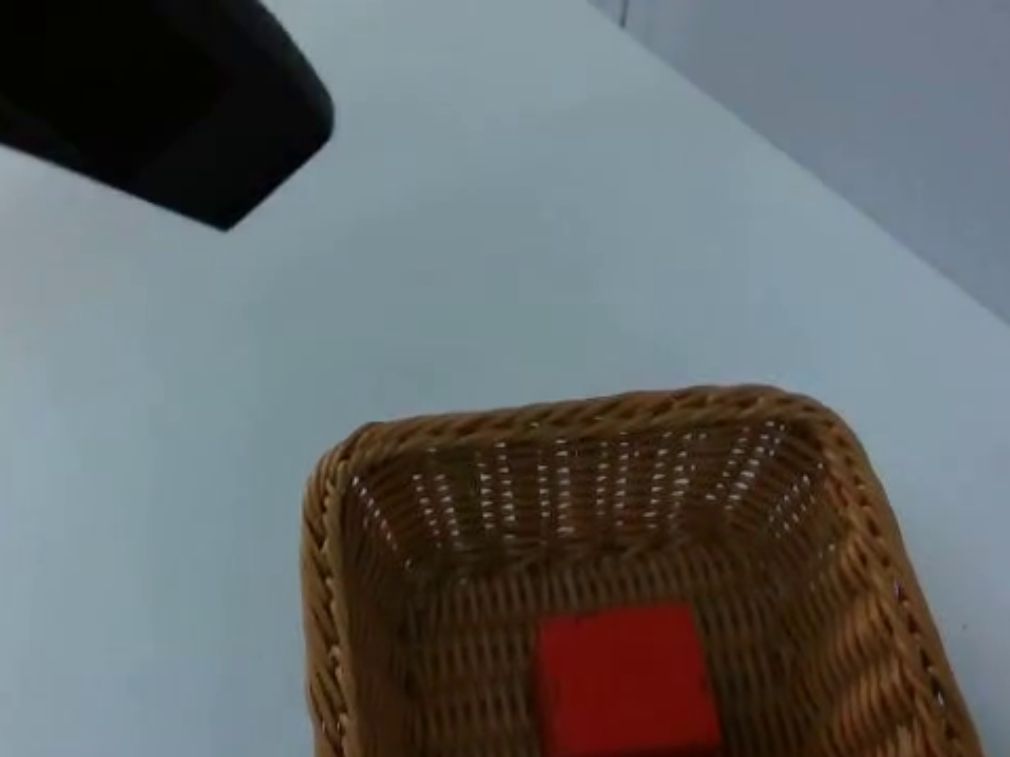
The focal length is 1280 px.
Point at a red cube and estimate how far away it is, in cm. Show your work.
Pixel: (623, 701)
Opposite edges: (539, 715), (712, 694)
Size in the image = √((712 - 539)² + (715 - 694)²) = 174 px
True size ≈ 5.4 cm
Depth = focal length · true size / size in the image = 1280 · 5.4 / 174 = 39.7 cm
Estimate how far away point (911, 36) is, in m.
0.52
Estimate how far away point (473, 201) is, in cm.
60.2
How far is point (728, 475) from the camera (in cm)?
46.4
